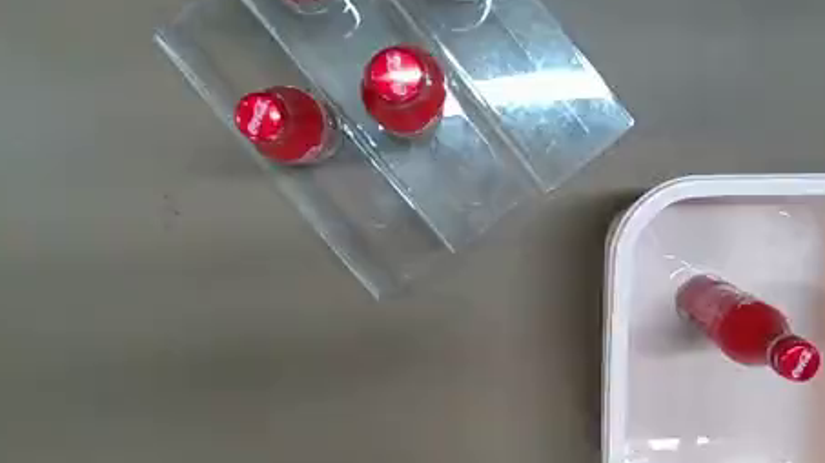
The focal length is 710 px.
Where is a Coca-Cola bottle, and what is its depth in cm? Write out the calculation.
Location: (751, 329)
Endpoints: (732, 357), (762, 303)
Size in the image = sqrt((762 - 732)^2 + (357 - 303)^2) = 62 px
Real size ≈ 4.7 cm
Depth = focal length * real size / size in the image = 710 * 4.7 / 62 = 53.8 cm
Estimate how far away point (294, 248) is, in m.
0.627
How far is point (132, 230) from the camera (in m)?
0.619
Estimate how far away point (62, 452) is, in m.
0.645
